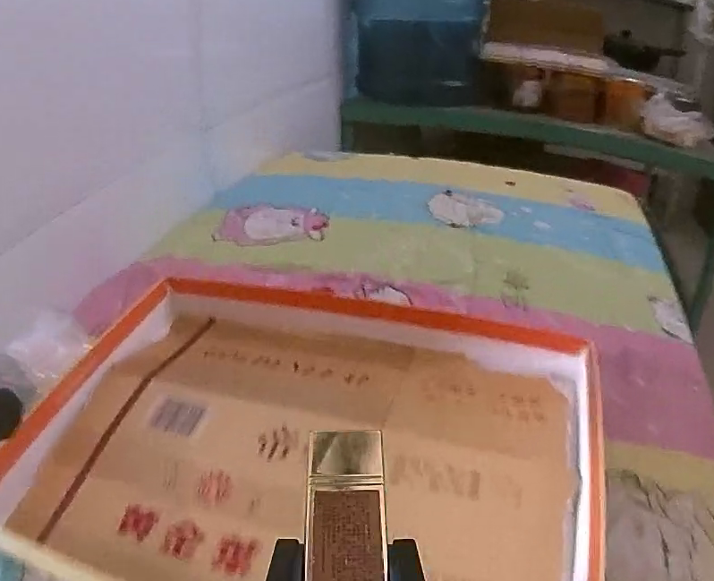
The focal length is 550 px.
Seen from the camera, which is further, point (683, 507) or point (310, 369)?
point (310, 369)

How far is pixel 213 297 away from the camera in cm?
38.8

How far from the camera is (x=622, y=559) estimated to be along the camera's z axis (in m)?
0.219

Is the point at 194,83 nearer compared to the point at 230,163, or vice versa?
the point at 194,83

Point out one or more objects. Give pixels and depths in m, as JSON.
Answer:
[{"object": "brown label", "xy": [344, 561], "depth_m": 0.102}]

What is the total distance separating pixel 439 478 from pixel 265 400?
11.1 centimetres

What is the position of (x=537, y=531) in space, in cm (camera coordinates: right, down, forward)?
(8.7, 11.0, 23.3)

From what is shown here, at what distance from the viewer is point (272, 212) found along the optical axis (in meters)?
0.581

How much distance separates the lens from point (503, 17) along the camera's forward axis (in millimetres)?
1028

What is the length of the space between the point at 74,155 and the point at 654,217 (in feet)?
6.913

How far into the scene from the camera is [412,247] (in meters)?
0.498

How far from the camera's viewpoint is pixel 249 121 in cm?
71.7

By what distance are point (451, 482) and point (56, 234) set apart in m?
0.363

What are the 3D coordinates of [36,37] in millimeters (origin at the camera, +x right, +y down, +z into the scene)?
(-243, -214, 349)

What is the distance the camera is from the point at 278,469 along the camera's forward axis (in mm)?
264

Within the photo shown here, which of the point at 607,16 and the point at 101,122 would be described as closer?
the point at 101,122

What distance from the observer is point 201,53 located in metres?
0.583

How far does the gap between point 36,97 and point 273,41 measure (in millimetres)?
453
